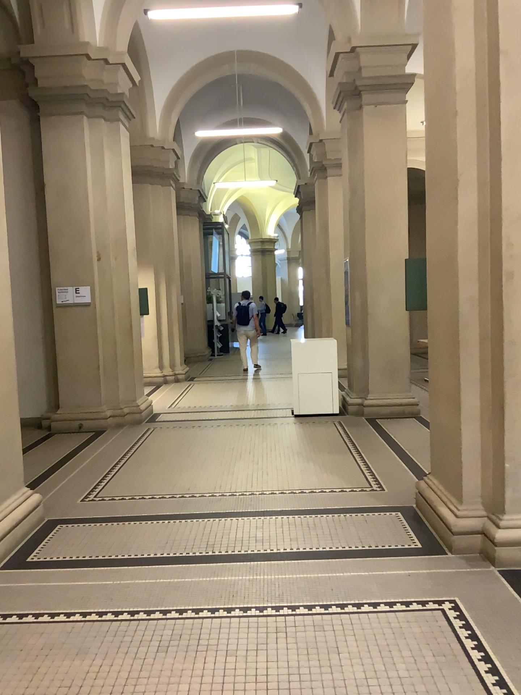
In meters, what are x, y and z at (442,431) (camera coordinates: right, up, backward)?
(1.21, -0.61, -3.83)

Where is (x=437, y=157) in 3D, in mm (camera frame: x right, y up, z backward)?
(1092, 1122, -3555)

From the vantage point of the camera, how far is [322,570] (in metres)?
3.25

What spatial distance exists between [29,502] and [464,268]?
10.7ft

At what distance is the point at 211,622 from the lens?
2.76 metres

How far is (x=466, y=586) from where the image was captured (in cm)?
300

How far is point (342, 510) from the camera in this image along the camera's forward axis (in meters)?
4.15

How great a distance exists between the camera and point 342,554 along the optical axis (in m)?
3.45

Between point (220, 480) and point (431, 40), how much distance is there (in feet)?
11.8

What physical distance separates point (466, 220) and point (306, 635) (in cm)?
240

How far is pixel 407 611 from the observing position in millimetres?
2779

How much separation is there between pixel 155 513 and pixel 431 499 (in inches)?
77.0

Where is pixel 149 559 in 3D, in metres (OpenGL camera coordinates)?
(-0.66, -1.32, -3.47)

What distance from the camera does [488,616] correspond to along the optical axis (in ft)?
8.95

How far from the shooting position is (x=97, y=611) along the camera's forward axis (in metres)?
2.90

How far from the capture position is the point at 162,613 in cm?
285

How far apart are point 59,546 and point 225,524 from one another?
108 cm
